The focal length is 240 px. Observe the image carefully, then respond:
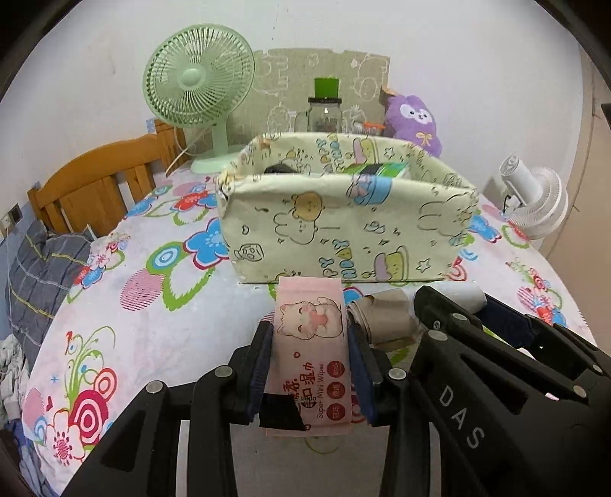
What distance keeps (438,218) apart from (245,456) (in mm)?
208

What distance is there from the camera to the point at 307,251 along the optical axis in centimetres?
17.8

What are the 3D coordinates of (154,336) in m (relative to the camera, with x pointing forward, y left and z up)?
(0.162, 0.130, -0.059)

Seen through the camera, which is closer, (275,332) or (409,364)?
(275,332)

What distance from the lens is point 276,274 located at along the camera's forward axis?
194 millimetres

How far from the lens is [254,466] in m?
0.10

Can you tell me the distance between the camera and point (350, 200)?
147 millimetres

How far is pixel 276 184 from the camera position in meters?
0.14

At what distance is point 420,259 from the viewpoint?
18.4 cm

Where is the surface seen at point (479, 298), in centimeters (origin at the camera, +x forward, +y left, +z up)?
(12.2, -11.1, -2.0)

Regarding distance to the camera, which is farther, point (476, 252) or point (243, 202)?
point (476, 252)

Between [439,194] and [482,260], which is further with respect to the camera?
[482,260]

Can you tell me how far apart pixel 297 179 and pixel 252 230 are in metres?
0.05

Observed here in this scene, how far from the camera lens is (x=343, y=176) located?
0.14 m

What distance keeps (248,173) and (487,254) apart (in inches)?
11.72

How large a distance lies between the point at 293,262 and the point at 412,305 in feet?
0.32

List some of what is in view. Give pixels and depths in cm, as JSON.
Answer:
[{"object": "fabric box", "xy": [343, 233], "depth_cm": 16.6}, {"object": "green fan", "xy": [198, 83], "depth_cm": 27.8}, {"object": "floral sheet", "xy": [153, 275], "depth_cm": 21.6}]

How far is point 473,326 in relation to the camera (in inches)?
2.79
